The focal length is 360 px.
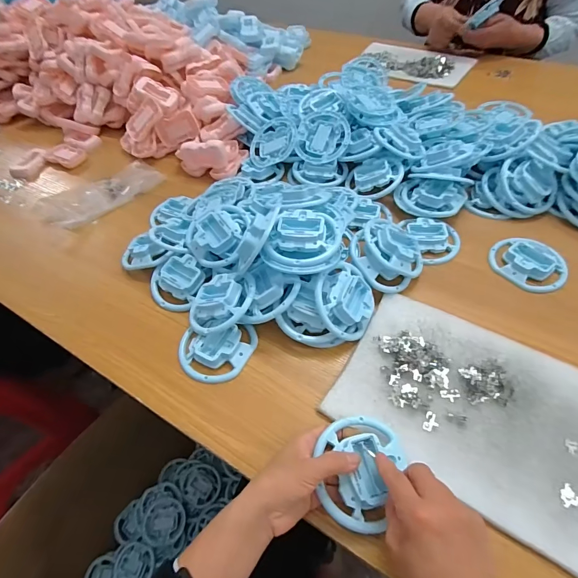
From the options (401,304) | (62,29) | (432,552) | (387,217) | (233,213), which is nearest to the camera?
(432,552)

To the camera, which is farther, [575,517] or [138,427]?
[138,427]

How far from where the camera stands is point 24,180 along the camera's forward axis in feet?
2.57

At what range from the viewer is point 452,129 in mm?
680

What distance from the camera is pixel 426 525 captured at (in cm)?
27.1

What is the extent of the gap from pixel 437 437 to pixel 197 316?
0.32 m

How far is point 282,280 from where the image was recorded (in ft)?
1.56

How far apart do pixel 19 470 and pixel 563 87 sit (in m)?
1.85

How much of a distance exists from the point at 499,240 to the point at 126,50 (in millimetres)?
892

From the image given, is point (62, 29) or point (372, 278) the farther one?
point (62, 29)

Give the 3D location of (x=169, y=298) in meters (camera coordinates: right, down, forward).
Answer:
(-0.176, 0.014, 0.537)

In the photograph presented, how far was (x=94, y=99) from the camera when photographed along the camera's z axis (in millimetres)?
839

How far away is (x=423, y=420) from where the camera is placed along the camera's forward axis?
40.6 cm

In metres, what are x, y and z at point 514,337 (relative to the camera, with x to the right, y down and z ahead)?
(0.307, 0.066, 0.493)

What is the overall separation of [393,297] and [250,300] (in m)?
0.20

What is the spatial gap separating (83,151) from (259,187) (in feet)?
1.47

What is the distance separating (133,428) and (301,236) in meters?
0.72

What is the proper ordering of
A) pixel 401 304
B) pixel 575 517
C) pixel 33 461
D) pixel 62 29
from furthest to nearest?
pixel 33 461, pixel 62 29, pixel 401 304, pixel 575 517

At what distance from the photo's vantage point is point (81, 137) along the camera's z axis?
829 millimetres

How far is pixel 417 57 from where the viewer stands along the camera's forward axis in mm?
961

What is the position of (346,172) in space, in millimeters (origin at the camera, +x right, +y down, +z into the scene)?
(110, -221, 687)

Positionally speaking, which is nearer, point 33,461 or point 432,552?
point 432,552

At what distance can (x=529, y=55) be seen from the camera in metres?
1.00
